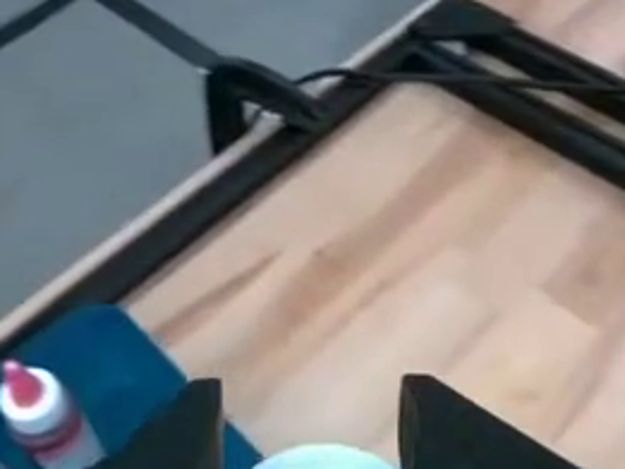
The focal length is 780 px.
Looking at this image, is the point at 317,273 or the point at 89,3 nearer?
the point at 317,273

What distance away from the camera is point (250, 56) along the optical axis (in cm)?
192.5

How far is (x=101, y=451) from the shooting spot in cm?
42.1

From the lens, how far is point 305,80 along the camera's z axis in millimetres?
594

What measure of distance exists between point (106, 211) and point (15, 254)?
8.15 inches

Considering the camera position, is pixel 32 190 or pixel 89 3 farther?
pixel 89 3

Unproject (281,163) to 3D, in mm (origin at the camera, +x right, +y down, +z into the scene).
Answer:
(-23, -49, 548)

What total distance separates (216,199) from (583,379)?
25.5 cm

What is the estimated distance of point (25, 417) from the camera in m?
0.332

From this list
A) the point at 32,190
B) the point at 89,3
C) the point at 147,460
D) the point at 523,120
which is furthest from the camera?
the point at 89,3

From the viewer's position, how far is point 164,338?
0.470 meters

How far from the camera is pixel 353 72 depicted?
59.0cm

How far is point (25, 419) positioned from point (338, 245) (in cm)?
24.5

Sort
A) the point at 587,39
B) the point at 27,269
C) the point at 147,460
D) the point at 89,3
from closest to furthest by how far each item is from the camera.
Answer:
1. the point at 147,460
2. the point at 587,39
3. the point at 27,269
4. the point at 89,3

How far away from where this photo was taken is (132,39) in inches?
77.23

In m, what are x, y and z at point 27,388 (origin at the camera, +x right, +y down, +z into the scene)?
(-0.125, 0.068, 0.328)

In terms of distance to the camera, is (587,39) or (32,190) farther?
(32,190)

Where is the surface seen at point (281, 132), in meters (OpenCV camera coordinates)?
(-0.024, -0.072, 0.560)

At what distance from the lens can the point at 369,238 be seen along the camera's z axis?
1.703ft

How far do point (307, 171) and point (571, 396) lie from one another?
9.06 inches

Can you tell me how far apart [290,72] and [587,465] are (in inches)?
61.48

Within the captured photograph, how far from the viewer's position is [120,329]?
0.409 meters

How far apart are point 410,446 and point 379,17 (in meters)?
2.003
